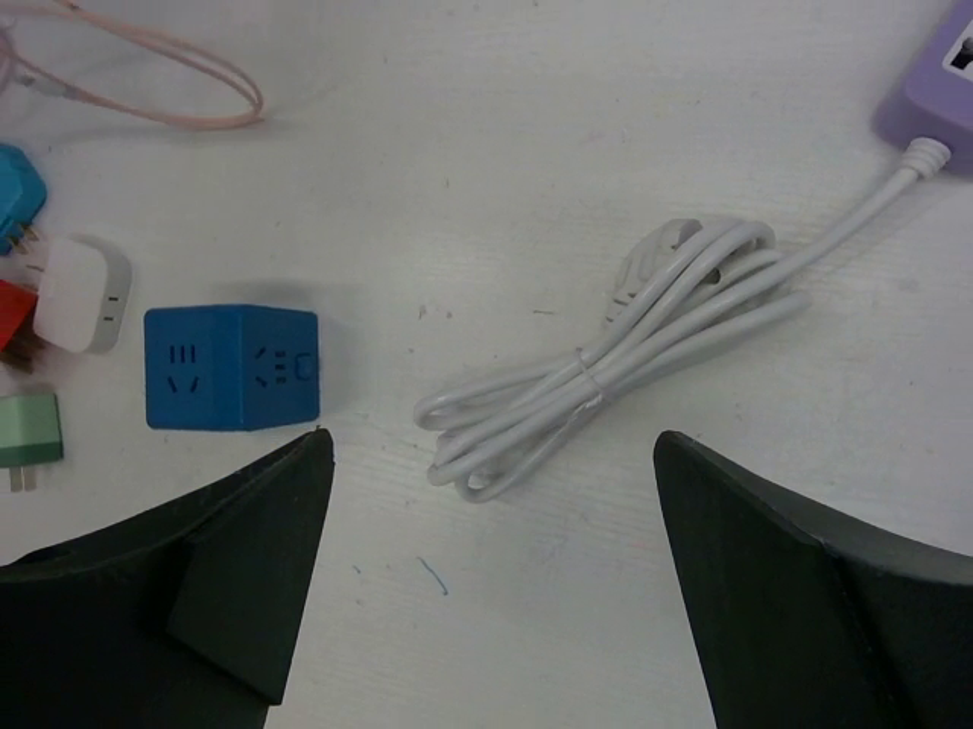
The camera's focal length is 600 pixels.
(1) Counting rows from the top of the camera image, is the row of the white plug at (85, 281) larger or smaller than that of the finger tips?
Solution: smaller
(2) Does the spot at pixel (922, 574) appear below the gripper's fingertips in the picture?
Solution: yes
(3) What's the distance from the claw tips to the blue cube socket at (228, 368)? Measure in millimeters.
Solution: 171 mm
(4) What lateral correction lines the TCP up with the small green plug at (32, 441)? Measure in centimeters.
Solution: left: 28.7 cm
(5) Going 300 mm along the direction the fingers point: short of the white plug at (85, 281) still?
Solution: no
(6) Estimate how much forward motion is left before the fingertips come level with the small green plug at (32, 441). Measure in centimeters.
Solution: 12.0 cm
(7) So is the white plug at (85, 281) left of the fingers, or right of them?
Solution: left
